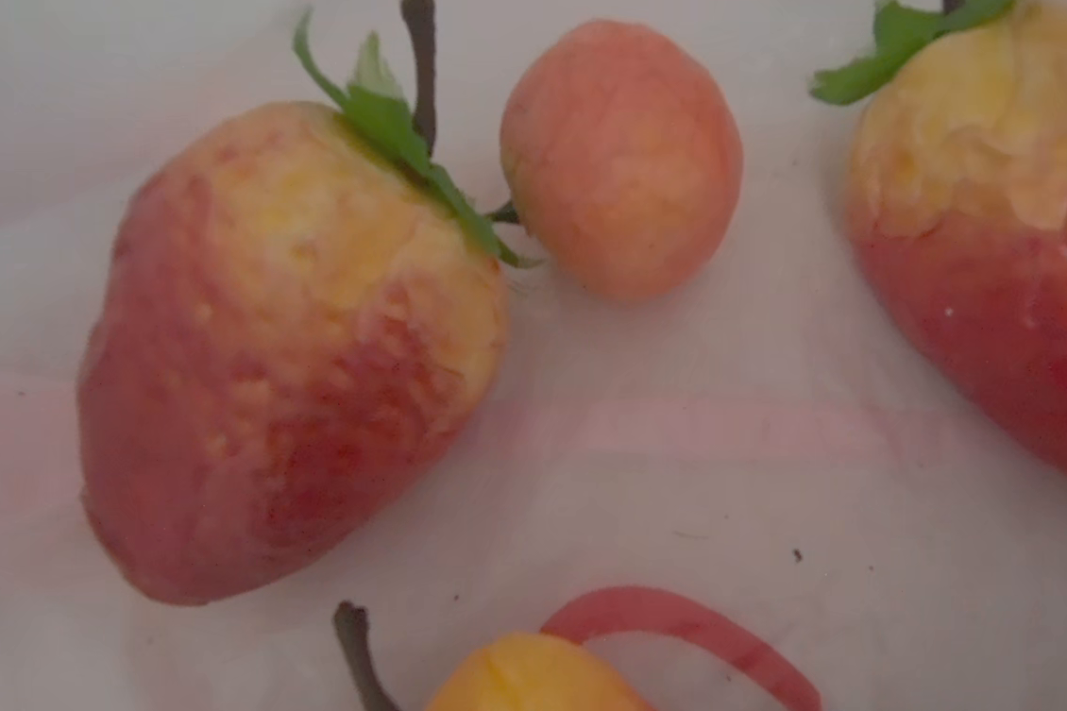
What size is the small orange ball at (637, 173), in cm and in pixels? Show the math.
Real size ≈ 4.2 cm
Endpoints: (537, 59), (711, 257)
Size in pixels = sqrt((711 - 537)^2 + (257 - 59)^2) = 264 px
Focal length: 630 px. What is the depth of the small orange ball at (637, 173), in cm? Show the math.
Depth = focal length * real size / size in pixels = 630 * 4.2 / 264 = 10.0 cm
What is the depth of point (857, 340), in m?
0.118
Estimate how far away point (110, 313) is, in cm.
8.8
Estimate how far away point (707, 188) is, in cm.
9.9
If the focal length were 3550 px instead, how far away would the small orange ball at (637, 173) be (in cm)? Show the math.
Depth = focal length * real size / size in pixels = 3550 * 4.2 / 264 = 56.5 cm
